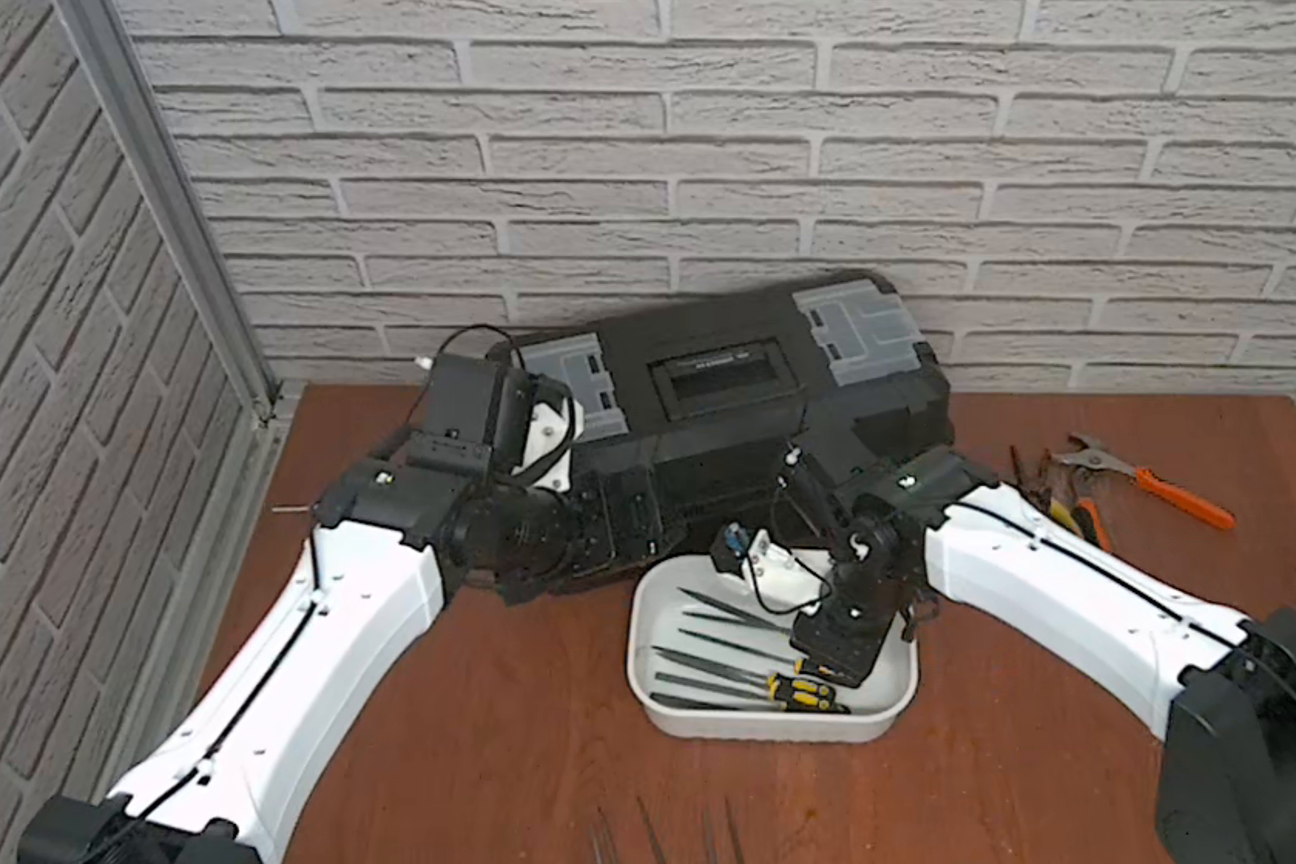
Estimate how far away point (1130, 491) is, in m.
1.158
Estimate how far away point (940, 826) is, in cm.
92.6
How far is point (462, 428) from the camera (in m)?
0.649
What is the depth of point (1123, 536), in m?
1.124
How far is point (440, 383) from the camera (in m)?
0.658
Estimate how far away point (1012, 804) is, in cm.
93.7
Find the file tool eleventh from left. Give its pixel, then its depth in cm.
(793, 699), 97.0 cm
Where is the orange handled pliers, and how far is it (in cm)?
(1083, 459), 116.6 cm
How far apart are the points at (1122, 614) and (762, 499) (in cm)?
45.9
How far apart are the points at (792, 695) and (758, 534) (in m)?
0.191
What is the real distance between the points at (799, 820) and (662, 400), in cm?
37.5
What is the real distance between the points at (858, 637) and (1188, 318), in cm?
62.2
